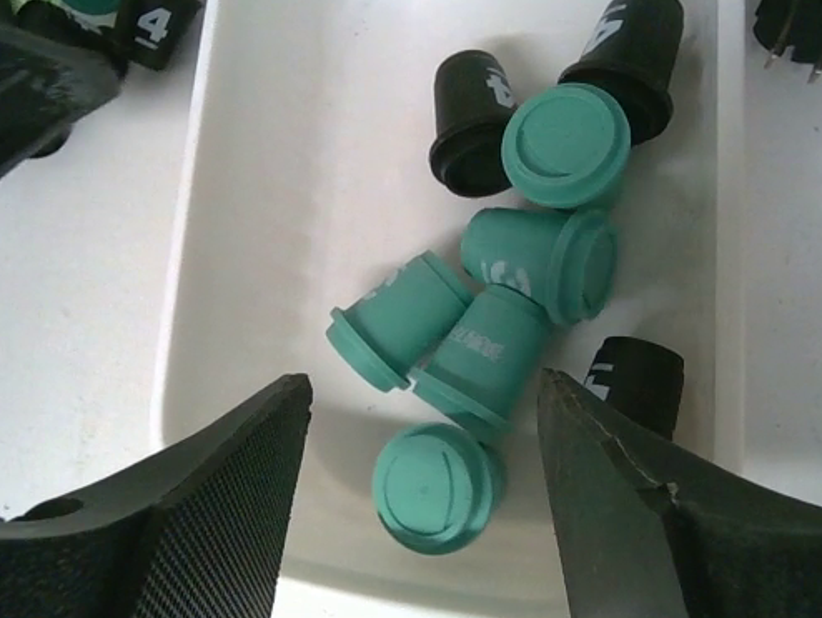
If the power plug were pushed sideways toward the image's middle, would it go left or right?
Left
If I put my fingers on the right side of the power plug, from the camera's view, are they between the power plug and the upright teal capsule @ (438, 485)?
No
